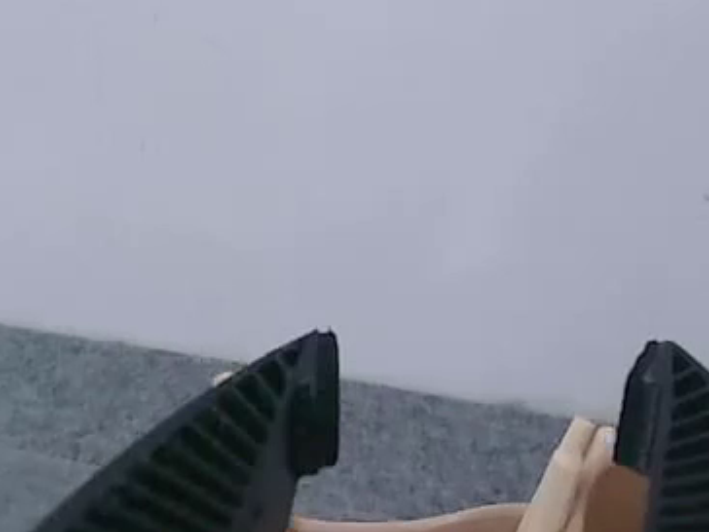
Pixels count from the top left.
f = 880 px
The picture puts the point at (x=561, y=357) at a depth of 44 cm.
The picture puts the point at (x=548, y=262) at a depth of 42 cm.
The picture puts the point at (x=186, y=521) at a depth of 9 cm.
